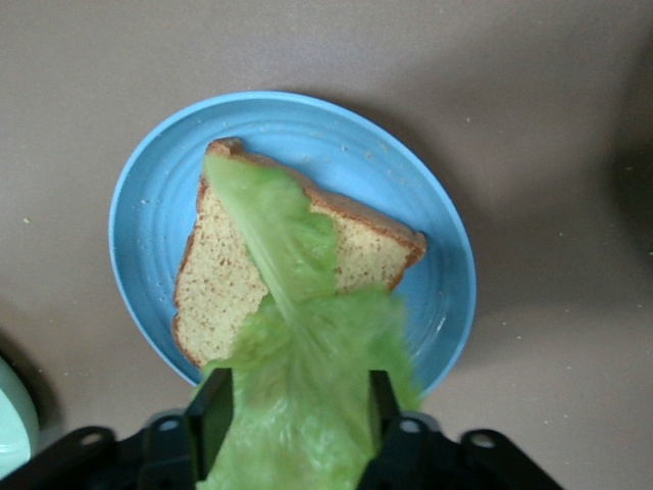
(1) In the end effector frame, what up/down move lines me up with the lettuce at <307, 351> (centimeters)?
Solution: 1.6 centimeters up
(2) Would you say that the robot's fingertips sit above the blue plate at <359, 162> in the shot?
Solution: no
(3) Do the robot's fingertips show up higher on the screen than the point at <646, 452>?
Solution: yes
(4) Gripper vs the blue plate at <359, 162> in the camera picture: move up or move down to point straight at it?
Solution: up
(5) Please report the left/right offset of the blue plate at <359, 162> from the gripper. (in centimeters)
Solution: 2.5 centimeters to the right
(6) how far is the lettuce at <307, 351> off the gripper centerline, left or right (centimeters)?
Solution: 0.2 centimeters to the right
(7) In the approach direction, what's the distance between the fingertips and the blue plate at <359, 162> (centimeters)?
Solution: about 2.8 centimeters
